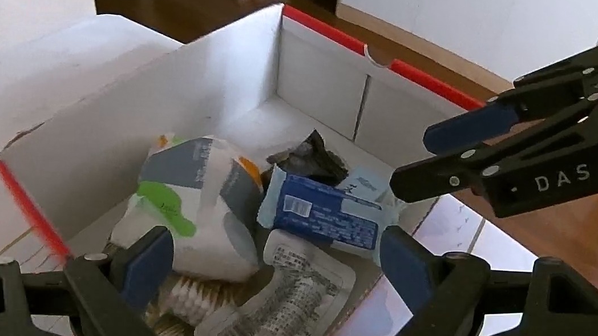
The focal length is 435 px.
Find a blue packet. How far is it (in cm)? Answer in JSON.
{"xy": [328, 217], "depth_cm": 29.8}
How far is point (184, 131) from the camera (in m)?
0.372
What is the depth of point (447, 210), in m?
0.370
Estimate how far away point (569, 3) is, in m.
1.379
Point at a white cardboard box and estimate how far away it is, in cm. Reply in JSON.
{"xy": [145, 88], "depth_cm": 31.6}
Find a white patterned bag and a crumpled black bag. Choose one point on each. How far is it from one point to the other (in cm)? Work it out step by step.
White patterned bag: at (191, 202), depth ≈ 26.1 cm
Crumpled black bag: at (311, 157), depth ≈ 33.4 cm
Offset in the image plane ≈ 8.3 cm
Depth offset = 33.4 - 26.1 = 7.3 cm
Distance = sqrt(offset in the image plane^2 + depth offset^2) = sqrt(8.3^2 + 7.3^2) = 11.1 cm
